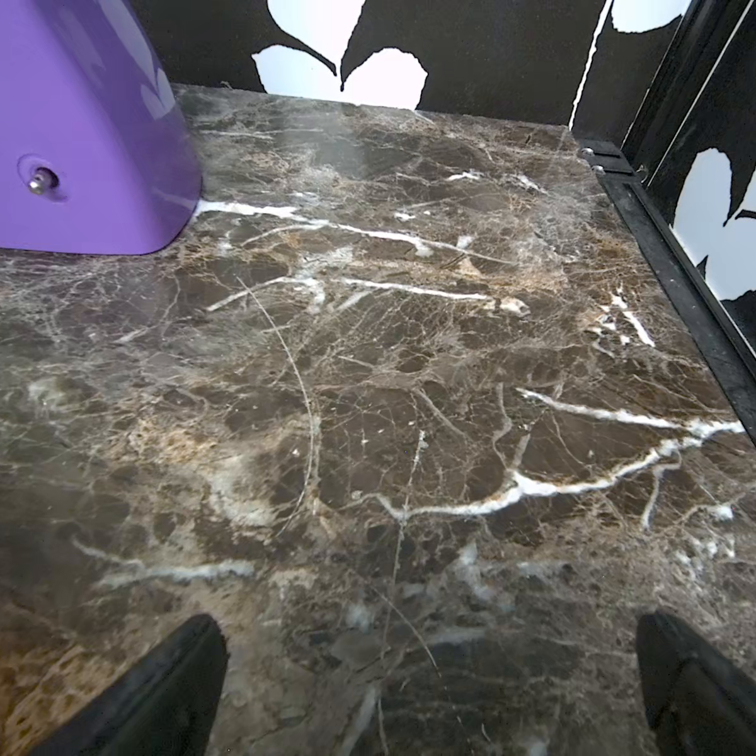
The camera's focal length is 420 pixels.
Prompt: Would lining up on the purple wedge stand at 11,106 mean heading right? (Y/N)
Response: N.

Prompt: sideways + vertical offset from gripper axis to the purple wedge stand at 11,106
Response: You'd move 16.7 cm left and 10.6 cm up.

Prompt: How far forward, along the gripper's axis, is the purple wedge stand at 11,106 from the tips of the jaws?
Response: Still 13.3 cm.

